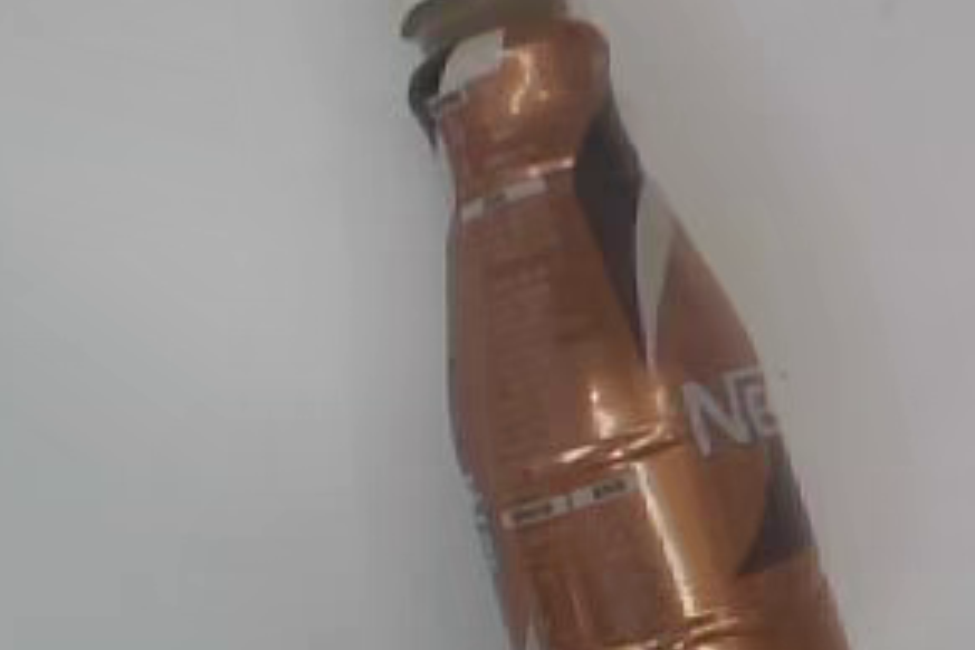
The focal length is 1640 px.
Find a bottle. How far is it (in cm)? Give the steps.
Position in the image: (675, 631)
Edges: (451, 390), (731, 310)
Size in the image = sqrt((731 - 451)^2 + (390 - 310)^2) = 291 px
Actual size ≈ 5.0 cm
Depth = focal length * actual size / size in the image = 1640 * 5.0 / 291 = 28.2 cm
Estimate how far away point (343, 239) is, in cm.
32.0
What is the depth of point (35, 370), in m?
0.313
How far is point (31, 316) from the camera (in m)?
0.313
